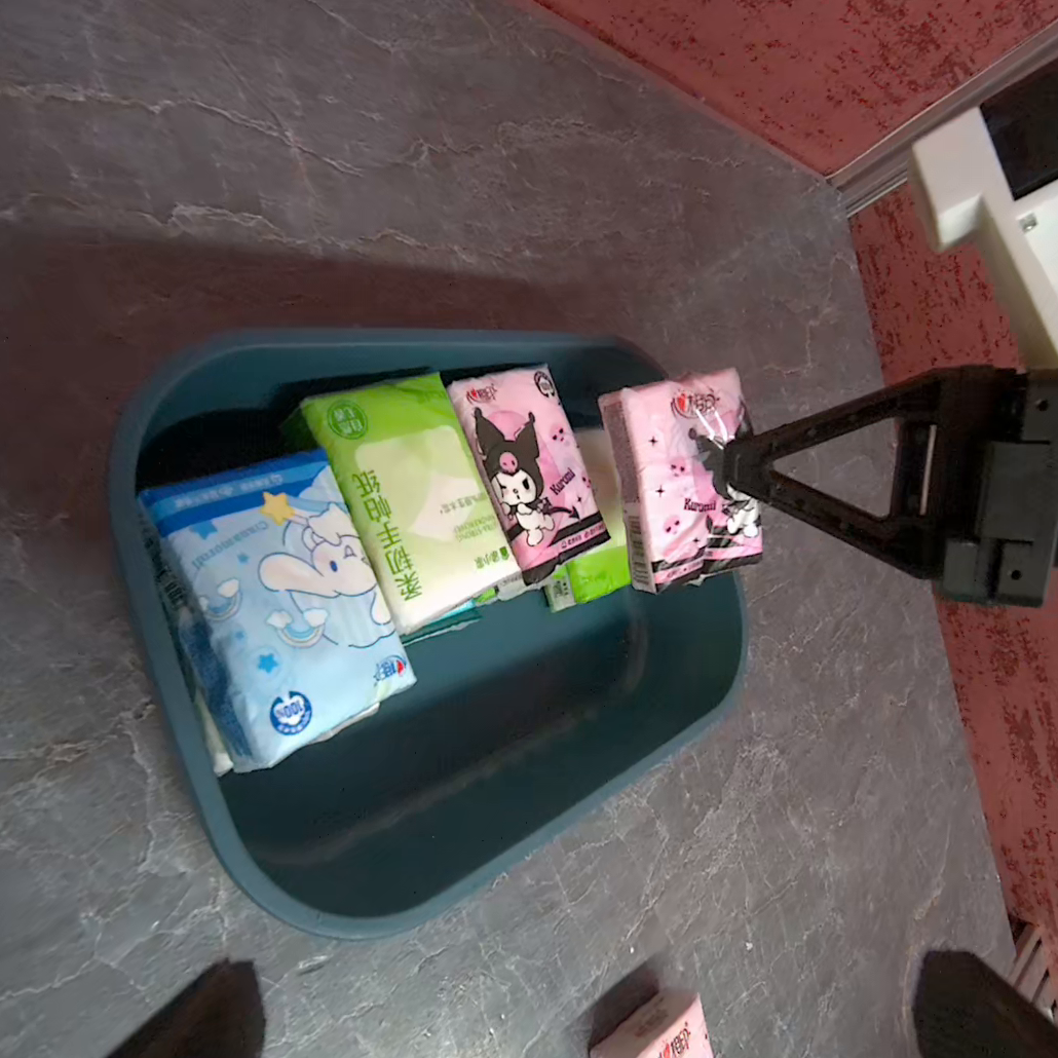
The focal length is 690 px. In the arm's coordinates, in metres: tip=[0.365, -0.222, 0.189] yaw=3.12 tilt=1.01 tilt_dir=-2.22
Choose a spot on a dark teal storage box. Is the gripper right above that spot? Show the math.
Dark teal storage box: pixel (355, 837)
Going straight down, the gripper lands at: (293, 915)
Error right in the image ~ 0.043 m
Error up in the image ~ 0.015 m
Image right, in the arm's axes = (cos(yaw), sin(yaw)) = (cos(3.12), sin(3.12)) = (-1.000, 0.022)
Image up, in the arm's axes = (-sin(yaw), cos(yaw)) = (-0.022, -1.000)
Move = error right * image right + error up * image up = 0.043 * (-1.000, 0.022) + 0.015 * (-0.022, -1.000) = (-0.043, -0.014) m
Goal = tip + move = (0.365, -0.222) + (-0.043, -0.014) = (0.322, -0.236) m
Length of the move = sqrt((-0.043)**2 + (-0.014)**2) = 0.045 m
Lined up (within 0.02 m)? 0.045 >= 0.02, so no
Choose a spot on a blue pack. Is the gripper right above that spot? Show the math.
Blue pack: pixel (294, 652)
Going straight down, the gripper lands at: (293, 915)
Error right in the image ~ -0.005 m
Error up in the image ~ 0.062 m
Image right, in the arm's axes = (cos(yaw), sin(yaw)) = (cos(3.12), sin(3.12)) = (-1.000, 0.022)
Image up, in the arm's axes = (-sin(yaw), cos(yaw)) = (-0.022, -1.000)
Move = error right * image right + error up * image up = -0.005 * (-1.000, 0.022) + 0.062 * (-0.022, -1.000) = (0.004, -0.062) m
Goal = tip + move = (0.365, -0.222) + (0.004, -0.062) = (0.369, -0.284) m
Length of the move = sqrt(0.004**2 + (-0.062)**2) = 0.062 m
Lined up (within 0.02 m)? 0.062 >= 0.02, so no
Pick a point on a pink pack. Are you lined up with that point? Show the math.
Pink pack: pixel (506, 405)
Going straight down, the gripper lands at: (293, 915)
Error right in the image ~ 0.062 m
Error up in the image ~ 0.159 m
Image right, in the arm's axes = (cos(yaw), sin(yaw)) = (cos(3.12), sin(3.12)) = (-1.000, 0.022)
Image up, in the arm's axes = (-sin(yaw), cos(yaw)) = (-0.022, -1.000)
Move = error right * image right + error up * image up = 0.062 * (-1.000, 0.022) + 0.159 * (-0.022, -1.000) = (-0.065, -0.158) m
Goal = tip + move = (0.365, -0.222) + (-0.065, -0.158) = (0.300, -0.380) m
Length of the move = sqrt((-0.065)**2 + (-0.158)**2) = 0.171 m
Lined up (within 0.02 m)? 0.171 >= 0.02, so no
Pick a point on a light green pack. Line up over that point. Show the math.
Light green pack: pixel (389, 435)
Going straight down, the gripper lands at: (293, 915)
Error right in the image ~ 0.018 m
Error up in the image ~ 0.132 m
Image right, in the arm's axes = (cos(yaw), sin(yaw)) = (cos(3.12), sin(3.12)) = (-1.000, 0.022)
Image up, in the arm's axes = (-sin(yaw), cos(yaw)) = (-0.022, -1.000)
Move = error right * image right + error up * image up = 0.018 * (-1.000, 0.022) + 0.132 * (-0.022, -1.000) = (-0.021, -0.132) m
Goal = tip + move = (0.365, -0.222) + (-0.021, -0.132) = (0.344, -0.354) m
Length of the move = sqrt((-0.021)**2 + (-0.132)**2) = 0.134 m
Lined up before moving (within 0.02 m)? 0.134 >= 0.02, so no
